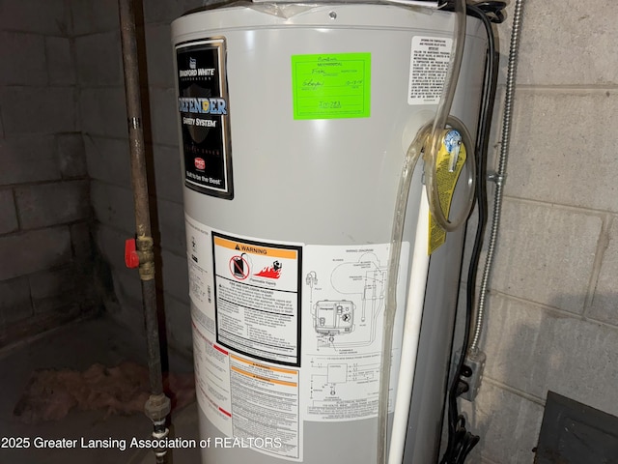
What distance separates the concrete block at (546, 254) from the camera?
~119.3 cm.

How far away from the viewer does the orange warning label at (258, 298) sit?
~102.1 cm.

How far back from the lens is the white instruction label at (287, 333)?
~101.5 cm.

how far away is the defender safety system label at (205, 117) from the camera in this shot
~99.6 cm.

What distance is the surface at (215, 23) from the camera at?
~93.7 cm.

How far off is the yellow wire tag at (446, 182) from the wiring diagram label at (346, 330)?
~28.2 cm.

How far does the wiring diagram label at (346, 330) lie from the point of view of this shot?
~100.5 cm.

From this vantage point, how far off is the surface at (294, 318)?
~100.5 cm.

